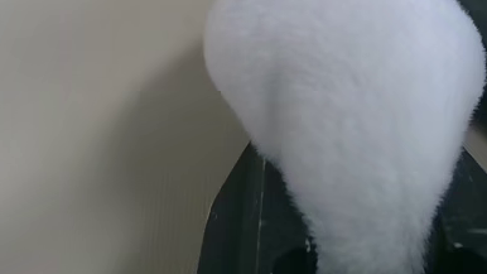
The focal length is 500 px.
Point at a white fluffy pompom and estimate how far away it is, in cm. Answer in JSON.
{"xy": [346, 121], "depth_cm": 6.0}
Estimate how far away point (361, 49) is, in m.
0.062
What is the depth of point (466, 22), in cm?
7.1
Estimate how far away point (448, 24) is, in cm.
6.7
